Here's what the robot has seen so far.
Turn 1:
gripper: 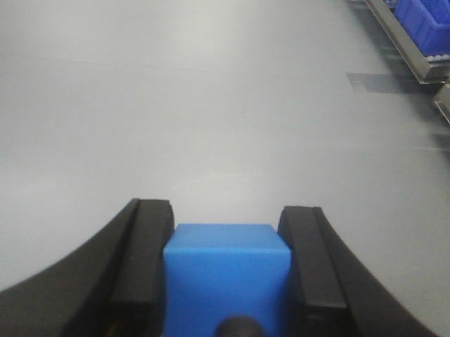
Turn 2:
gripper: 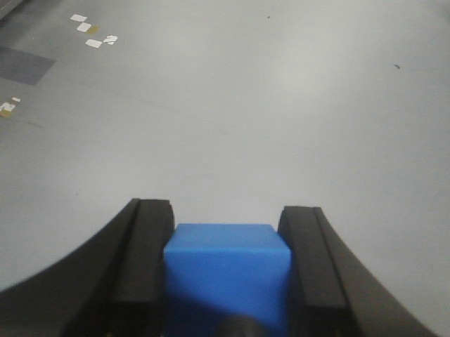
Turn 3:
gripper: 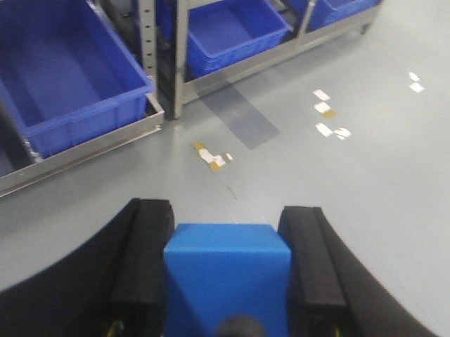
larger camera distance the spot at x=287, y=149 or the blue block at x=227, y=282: The spot at x=287, y=149.
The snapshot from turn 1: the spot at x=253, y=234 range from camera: 0.4 ft.
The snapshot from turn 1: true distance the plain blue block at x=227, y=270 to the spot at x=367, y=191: 4.5 ft.
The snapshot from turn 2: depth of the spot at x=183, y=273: 0.3 ft.
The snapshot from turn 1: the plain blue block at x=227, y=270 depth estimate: 0.3 ft.
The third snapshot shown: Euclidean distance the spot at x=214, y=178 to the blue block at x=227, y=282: 4.1 ft.
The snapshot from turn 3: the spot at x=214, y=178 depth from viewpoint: 4.5 ft.
